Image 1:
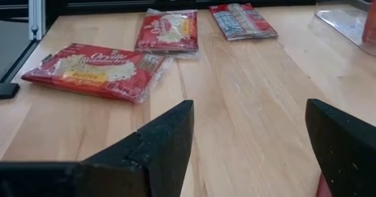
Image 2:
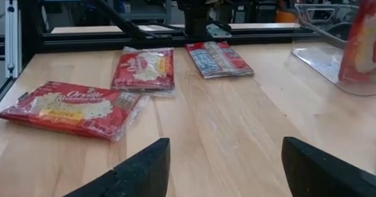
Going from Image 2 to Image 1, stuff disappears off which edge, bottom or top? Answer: Top
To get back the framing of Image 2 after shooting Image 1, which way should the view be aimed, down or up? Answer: Up
